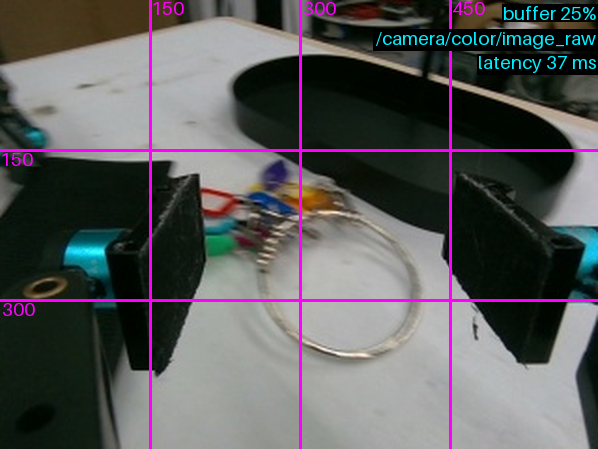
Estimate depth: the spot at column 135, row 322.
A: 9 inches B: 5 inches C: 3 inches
C
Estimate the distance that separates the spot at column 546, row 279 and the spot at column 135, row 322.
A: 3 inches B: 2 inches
A
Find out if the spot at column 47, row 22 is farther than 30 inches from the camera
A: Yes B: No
A
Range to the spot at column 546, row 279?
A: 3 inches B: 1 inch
A
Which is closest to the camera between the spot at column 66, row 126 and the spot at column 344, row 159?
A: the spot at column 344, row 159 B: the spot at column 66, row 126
A
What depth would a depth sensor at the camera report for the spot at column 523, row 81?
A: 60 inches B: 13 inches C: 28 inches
A
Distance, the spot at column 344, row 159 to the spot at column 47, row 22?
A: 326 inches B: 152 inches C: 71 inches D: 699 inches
C
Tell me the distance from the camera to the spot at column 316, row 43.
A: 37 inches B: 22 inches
B
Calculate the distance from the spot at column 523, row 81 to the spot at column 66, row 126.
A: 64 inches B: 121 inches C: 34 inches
A
